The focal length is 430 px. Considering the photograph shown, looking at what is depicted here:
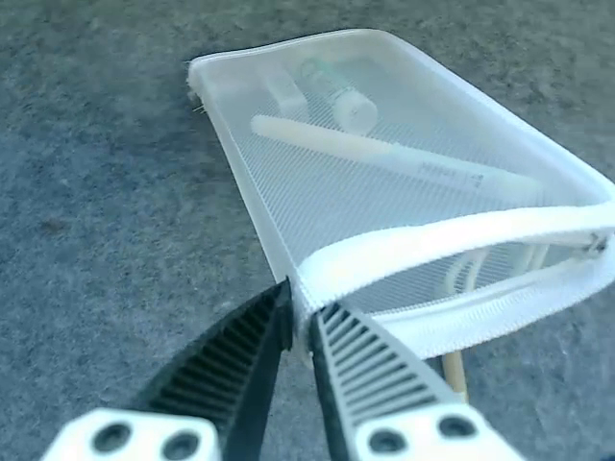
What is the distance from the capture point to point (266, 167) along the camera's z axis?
0.229 meters

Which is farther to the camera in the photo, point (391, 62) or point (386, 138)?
point (391, 62)

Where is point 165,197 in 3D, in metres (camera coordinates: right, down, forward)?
(-0.089, -0.021, 0.274)

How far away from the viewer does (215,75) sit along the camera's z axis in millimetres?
271

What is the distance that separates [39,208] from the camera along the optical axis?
27.6cm

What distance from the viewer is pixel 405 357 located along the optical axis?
9.4 cm

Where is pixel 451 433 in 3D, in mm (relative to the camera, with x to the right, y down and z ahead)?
(25, 35, 76)

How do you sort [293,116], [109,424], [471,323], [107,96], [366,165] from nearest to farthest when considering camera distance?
[109,424]
[471,323]
[366,165]
[293,116]
[107,96]

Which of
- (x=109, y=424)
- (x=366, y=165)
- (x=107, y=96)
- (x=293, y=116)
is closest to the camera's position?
(x=109, y=424)

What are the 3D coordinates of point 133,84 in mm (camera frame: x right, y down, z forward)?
(-114, -96, 286)

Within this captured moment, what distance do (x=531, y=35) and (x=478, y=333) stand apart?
0.235 meters

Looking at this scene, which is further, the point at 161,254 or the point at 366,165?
the point at 161,254

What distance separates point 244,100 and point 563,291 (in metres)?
0.198

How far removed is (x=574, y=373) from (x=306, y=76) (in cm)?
23.7

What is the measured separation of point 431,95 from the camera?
0.872 ft

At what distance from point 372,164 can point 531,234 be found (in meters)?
0.113

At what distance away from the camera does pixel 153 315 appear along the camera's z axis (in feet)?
0.865

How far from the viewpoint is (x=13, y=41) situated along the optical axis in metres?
0.293

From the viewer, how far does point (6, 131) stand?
0.284 meters

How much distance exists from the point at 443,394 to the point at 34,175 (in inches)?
11.36

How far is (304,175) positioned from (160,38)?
151 mm

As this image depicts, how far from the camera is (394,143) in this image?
237 mm

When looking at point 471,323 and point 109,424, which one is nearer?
point 109,424
